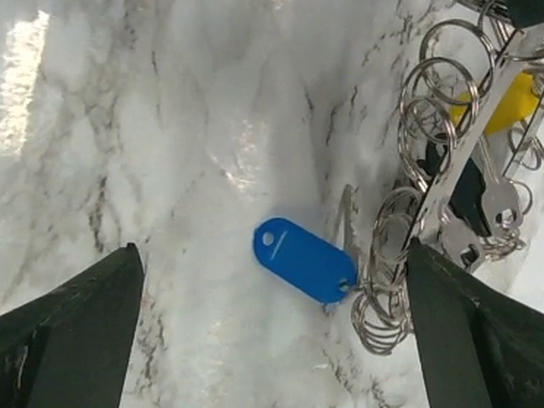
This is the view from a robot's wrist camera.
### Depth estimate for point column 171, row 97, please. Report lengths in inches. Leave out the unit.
9.4

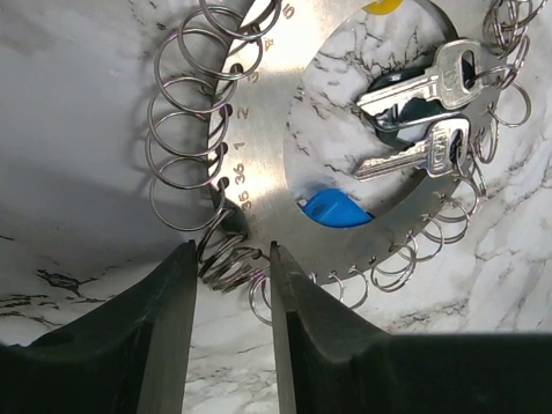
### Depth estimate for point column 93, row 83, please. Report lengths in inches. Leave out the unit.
4.4

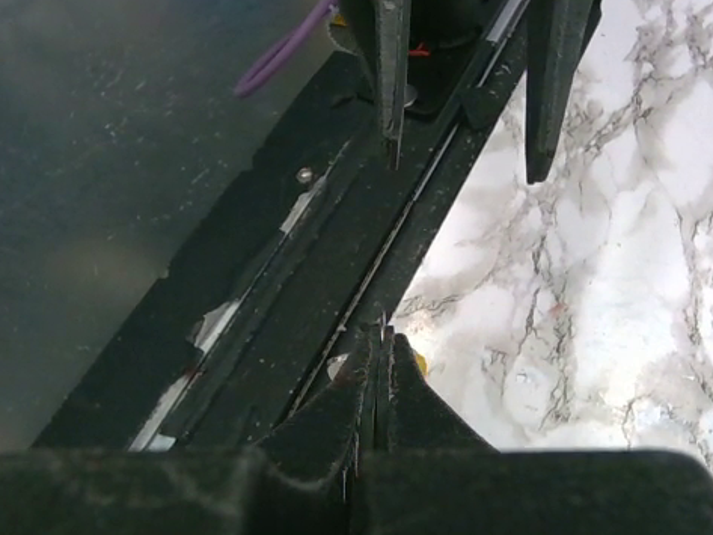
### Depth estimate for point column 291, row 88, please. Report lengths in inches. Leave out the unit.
19.3

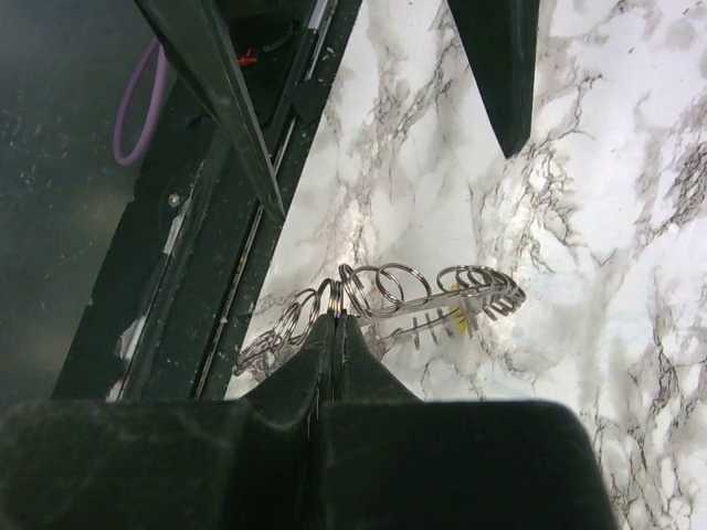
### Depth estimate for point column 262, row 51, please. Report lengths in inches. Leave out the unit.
16.0

